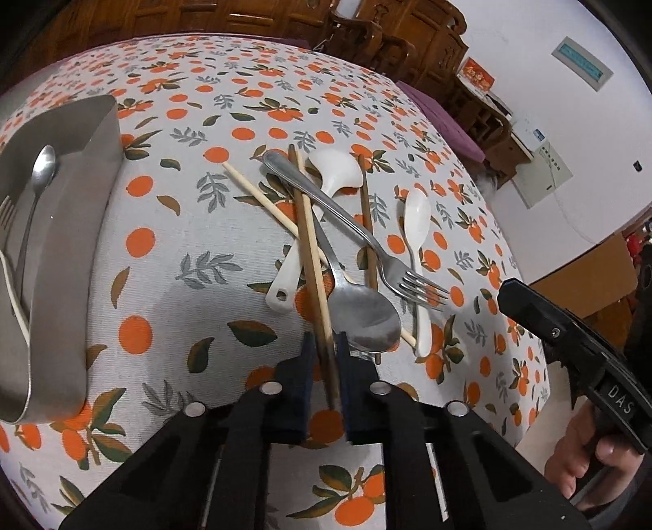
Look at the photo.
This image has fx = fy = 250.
How far from the camera would you say the spot at (280,98) is? Roughly is fine.
246 mm
Camera-to-spot at (331,186) range? Roughly is fine.
187 mm
How far is the spot at (301,167) from me, looking through this camera? Roughly is fine.
190 mm
Give me the depth of the spot at (365,475). Roughly is fine.
118 mm
Please tell me the depth of the spot at (504,171) as seen from the camera. Roughly is fine.
1220 mm
depth of the spot at (219,105)
Roughly is fine.
202 mm
What depth does the camera see the spot at (259,141) at? Roughly is fine.
199 mm
